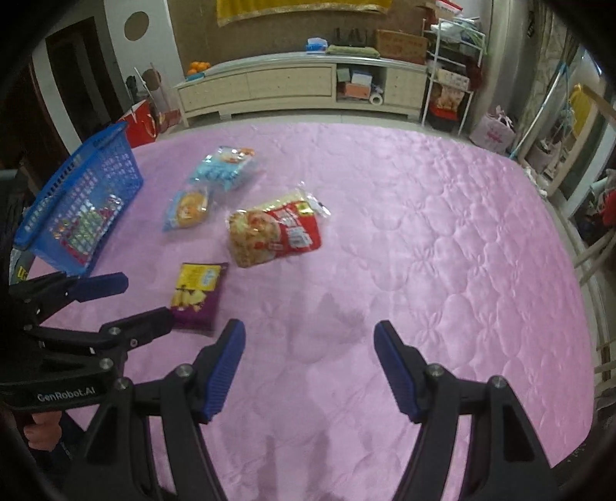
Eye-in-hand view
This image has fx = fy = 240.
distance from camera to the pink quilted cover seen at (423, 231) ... 23.8 cm
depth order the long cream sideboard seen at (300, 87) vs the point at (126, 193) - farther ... The long cream sideboard seen at (300, 87)
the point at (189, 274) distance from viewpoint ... 21.4 cm
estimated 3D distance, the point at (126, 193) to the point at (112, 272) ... 14.0 cm
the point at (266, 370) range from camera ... 17.2 cm
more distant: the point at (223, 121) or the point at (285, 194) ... The point at (223, 121)
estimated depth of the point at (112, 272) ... 23.0 cm
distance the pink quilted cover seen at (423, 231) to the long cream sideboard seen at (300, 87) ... 136.1 cm
